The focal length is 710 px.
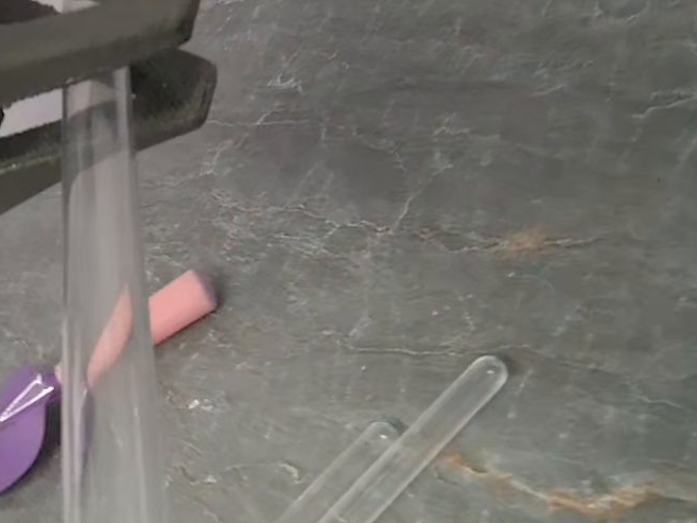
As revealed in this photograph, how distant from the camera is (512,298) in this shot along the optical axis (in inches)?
13.74

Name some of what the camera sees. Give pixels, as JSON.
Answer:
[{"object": "long clear tube", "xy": [107, 356]}]

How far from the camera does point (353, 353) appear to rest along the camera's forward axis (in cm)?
36.0

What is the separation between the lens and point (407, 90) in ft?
1.461

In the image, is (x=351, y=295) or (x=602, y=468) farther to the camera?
(x=351, y=295)

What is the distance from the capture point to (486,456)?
314 millimetres

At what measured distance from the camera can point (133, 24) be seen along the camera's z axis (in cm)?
12.7

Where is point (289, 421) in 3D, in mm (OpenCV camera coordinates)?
(-30, 72, 351)

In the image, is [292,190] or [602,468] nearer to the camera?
[602,468]

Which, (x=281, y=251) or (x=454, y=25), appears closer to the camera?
(x=281, y=251)

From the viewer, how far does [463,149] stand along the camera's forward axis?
0.405 meters

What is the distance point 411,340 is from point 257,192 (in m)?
0.145

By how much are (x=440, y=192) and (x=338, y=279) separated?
63 mm

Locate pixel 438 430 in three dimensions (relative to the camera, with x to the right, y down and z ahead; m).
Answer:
(0.034, 0.067, 0.325)

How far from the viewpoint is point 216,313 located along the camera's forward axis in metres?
0.406

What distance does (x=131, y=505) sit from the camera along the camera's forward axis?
0.091 meters

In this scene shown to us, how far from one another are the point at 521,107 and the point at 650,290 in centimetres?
11.6

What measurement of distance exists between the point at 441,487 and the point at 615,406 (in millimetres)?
67
